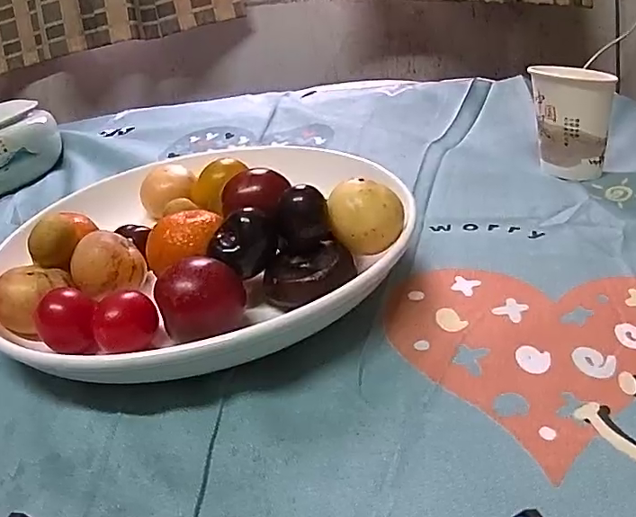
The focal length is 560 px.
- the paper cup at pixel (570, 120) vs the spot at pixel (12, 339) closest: The spot at pixel (12, 339).
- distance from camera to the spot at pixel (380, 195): 0.264 m.
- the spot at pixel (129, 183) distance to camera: 0.403 m.
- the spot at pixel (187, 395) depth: 0.227 m.
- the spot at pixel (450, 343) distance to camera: 0.245 m.
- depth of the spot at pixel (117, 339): 0.233 m.
